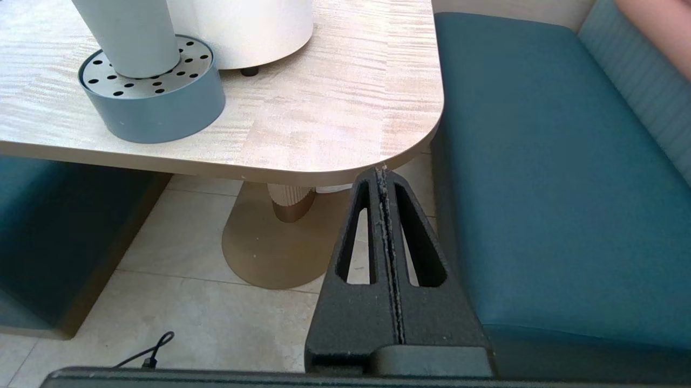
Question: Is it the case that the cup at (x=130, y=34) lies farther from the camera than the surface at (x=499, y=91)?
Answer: Nope

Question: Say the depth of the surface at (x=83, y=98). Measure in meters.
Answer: Approximately 0.358 meters

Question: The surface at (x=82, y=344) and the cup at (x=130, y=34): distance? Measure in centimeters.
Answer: Approximately 94.9 centimeters

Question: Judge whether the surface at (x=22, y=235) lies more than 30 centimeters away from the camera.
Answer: Yep

